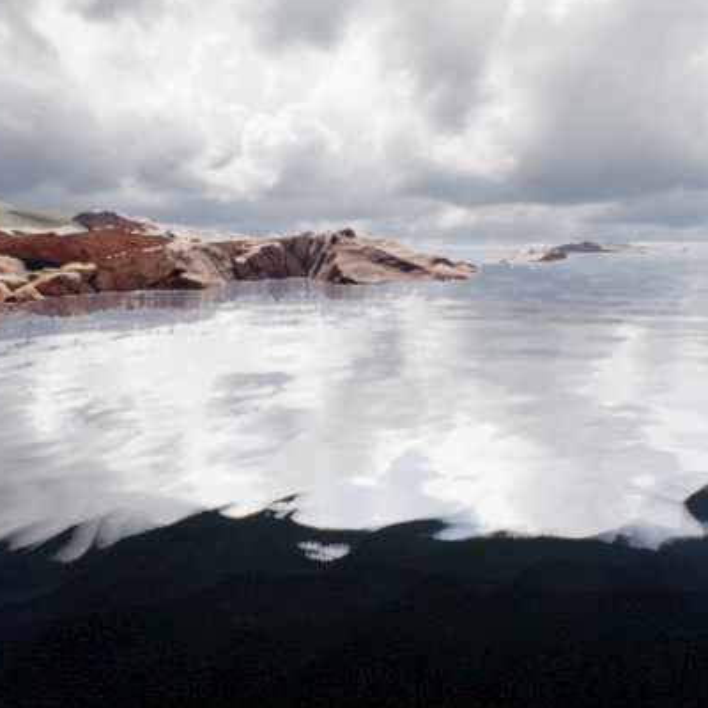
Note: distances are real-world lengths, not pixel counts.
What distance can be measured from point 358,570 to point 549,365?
2779 cm

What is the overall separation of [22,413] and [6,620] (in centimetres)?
1995

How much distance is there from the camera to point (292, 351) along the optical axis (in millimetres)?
45755

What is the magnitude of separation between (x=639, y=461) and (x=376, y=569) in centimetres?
1286

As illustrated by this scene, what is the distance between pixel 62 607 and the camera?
43.8 feet

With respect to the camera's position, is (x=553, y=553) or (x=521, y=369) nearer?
(x=553, y=553)

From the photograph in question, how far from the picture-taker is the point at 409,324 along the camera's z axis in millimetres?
58672

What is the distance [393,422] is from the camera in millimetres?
27419

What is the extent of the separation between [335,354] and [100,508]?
88.1 feet

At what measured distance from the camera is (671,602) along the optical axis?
1326cm

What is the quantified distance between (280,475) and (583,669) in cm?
1267

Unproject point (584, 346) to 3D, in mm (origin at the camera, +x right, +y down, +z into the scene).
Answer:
(18258, -528, 45523)

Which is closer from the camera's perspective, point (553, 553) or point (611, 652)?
point (611, 652)

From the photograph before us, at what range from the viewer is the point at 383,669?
11.2 m

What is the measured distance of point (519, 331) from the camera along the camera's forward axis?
52.9 m

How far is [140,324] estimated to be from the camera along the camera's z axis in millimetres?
62757

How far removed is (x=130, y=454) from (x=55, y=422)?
7.36 metres

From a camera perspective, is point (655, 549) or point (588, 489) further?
point (588, 489)

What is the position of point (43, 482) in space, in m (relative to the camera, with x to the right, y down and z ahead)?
(-11.83, 4.88, 20.94)

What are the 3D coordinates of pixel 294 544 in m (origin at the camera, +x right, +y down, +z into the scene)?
(-1.76, 5.62, 16.19)

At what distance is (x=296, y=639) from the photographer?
12108 mm

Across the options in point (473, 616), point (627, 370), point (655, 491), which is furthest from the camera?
point (627, 370)

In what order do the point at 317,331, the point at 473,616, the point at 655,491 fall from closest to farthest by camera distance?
the point at 473,616 < the point at 655,491 < the point at 317,331
